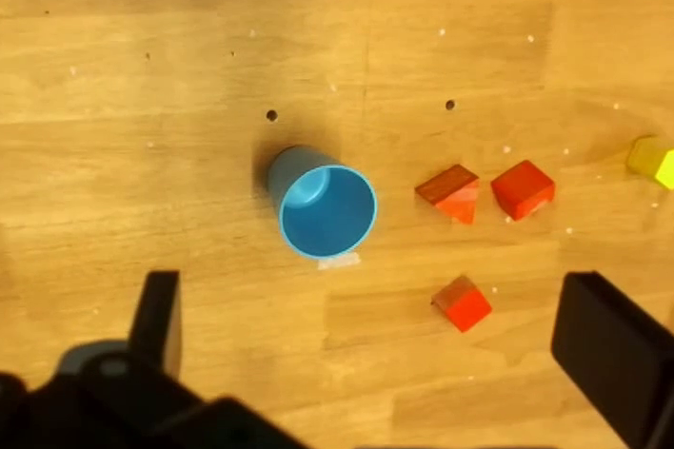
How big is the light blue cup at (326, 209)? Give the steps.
Physical span: about 9.1 cm
Opposite edges: (308, 147), (340, 254)
Span in the image = sqrt((340 - 308)^2 + (254 - 147)^2) = 112 px
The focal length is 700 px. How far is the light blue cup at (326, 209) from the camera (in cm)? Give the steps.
Distance = focal length * physical span / span in the image = 700 * 9.1 / 112 = 56.9 cm
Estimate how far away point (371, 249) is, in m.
0.648
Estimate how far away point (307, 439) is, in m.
0.723
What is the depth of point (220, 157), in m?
0.585
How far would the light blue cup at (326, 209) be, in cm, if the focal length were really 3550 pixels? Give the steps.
Distance = focal length * physical span / span in the image = 3550 * 9.1 / 112 = 288.4 cm
